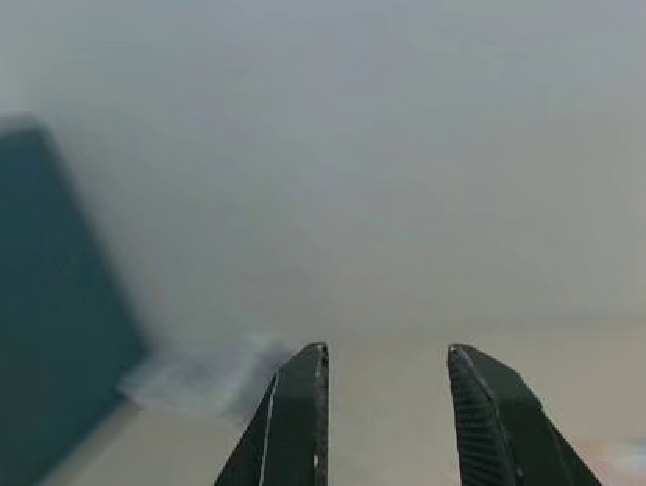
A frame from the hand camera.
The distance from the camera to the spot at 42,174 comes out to nine hundred fifty-three millimetres.
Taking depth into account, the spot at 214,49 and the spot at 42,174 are three hundred nineteen millimetres apart.
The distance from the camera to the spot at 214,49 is eight hundred eighty-nine millimetres.
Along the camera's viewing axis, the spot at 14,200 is eight hundred ninety millimetres out.
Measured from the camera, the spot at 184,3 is eight hundred seventy-seven millimetres away.
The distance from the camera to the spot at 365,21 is eight hundred twenty-one millimetres.
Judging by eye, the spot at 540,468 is seventy-four millimetres from the camera.
